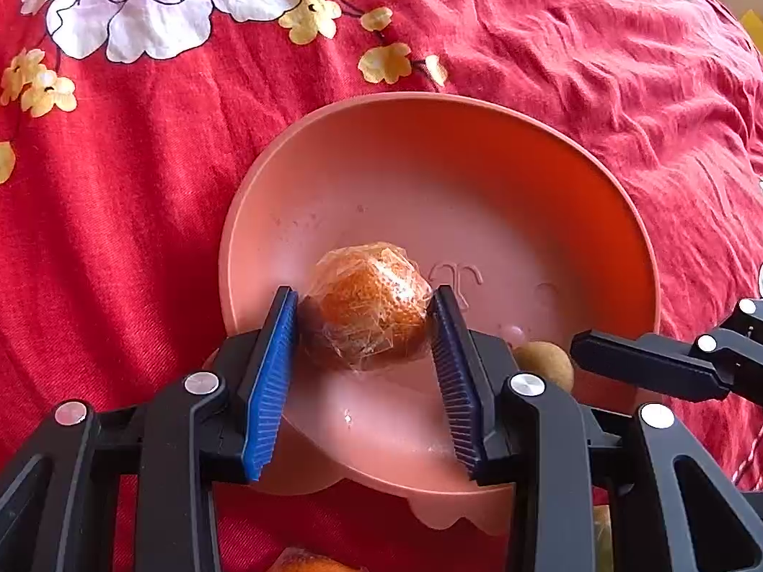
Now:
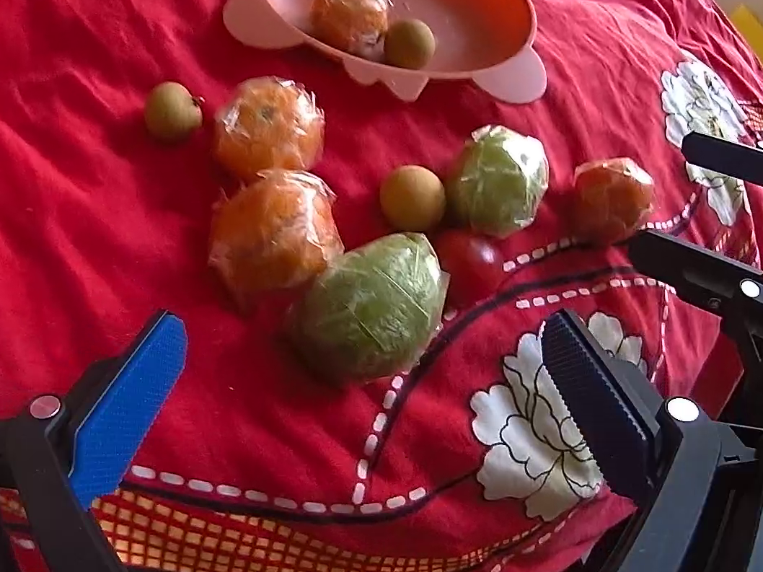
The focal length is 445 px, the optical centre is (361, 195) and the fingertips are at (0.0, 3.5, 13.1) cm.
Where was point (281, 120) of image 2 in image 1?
out of view
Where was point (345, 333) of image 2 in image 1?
out of view
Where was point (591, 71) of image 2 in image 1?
[700, 323]
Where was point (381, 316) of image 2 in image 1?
out of view
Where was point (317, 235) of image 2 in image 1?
out of view
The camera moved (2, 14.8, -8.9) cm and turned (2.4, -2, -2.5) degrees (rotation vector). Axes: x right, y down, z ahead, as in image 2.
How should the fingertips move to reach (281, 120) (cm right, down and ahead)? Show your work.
In image 1: out of view, so can't triangulate
Depth ≈ 15.2 cm
Right of the camera = (x - centre x) * depth / focal length = (281 - 361) * 15.2 / 445 = -2.7 cm
Down from the camera = (y - centre y) * depth / focal length = (120 - 195) * 15.2 / 445 = -2.6 cm
Offset = (right, down, depth) - fingertips = (-2.7, -2.6, 15.2) - (0.0, 3.5, 13.1) = (-2.7, -6.1, 2.1) cm
Is that point where the fingertips would close? no
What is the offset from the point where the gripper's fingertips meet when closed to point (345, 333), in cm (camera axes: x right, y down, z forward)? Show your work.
In image 1: out of view, so can't triangulate
Depth ≈ 12.1 cm
Right of the camera ≈ -0.4 cm
Down from the camera ≈ 3.9 cm
Offset = (right, down, depth) - fingertips = (-0.4, 3.9, 12.1) - (0.0, 3.5, 13.1) = (-0.4, 0.4, -1.0) cm
Is that point where the fingertips would close? yes
